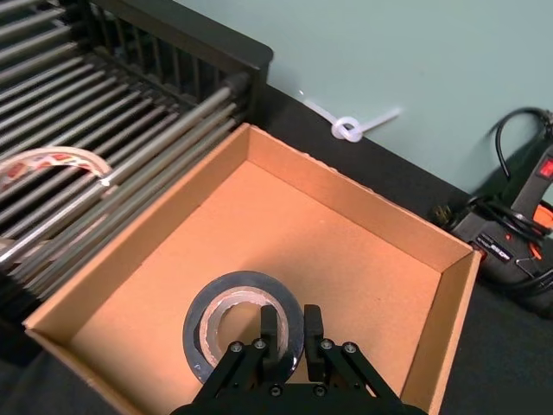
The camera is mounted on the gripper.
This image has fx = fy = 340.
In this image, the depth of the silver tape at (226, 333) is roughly twenty-two centimetres.
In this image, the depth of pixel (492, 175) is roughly twenty-nine centimetres.
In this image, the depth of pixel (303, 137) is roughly thirty-three centimetres.
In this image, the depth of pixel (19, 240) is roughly sixteen centimetres.
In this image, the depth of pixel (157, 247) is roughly twenty-four centimetres.
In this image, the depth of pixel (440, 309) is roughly twenty-three centimetres.
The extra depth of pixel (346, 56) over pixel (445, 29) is six centimetres.
